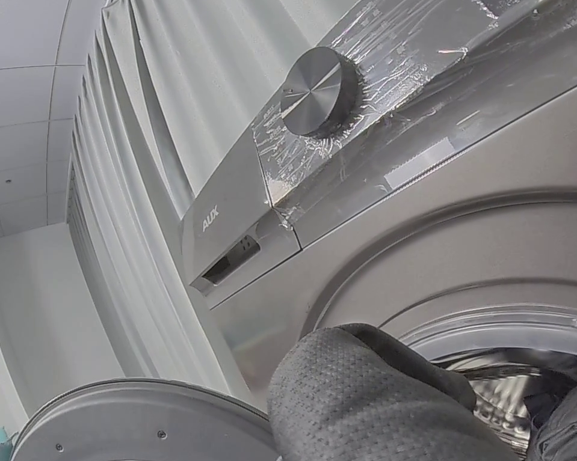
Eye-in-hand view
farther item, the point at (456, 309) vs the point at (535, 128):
point at (456, 309)
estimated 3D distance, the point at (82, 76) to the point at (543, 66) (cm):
295.8
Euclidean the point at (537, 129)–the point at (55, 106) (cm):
322.8
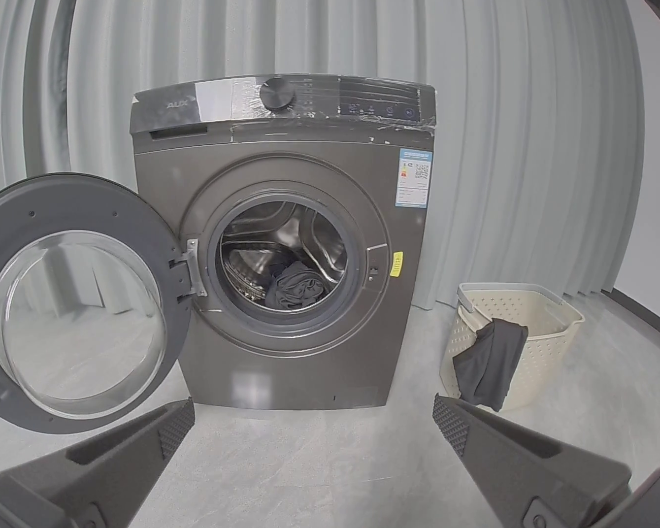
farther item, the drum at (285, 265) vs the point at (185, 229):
drum at (285, 265)
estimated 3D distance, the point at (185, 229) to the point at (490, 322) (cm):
73.6
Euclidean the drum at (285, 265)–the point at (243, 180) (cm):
40.7
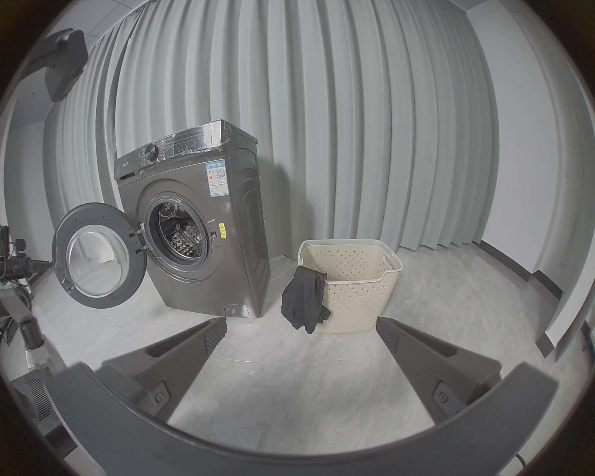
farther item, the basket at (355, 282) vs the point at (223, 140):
basket at (355, 282)
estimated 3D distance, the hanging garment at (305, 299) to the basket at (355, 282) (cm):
17.7
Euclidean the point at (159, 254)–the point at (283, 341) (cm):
68.6
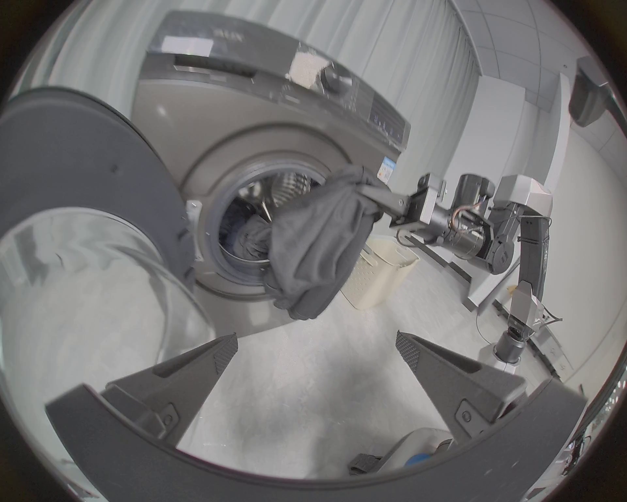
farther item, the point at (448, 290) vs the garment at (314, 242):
point at (448, 290)
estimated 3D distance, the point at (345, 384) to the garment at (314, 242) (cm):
62.2
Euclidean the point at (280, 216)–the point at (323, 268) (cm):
9.9
